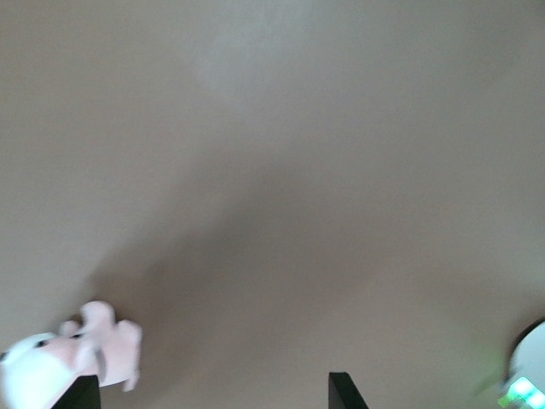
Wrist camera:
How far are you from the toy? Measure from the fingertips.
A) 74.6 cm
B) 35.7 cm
B
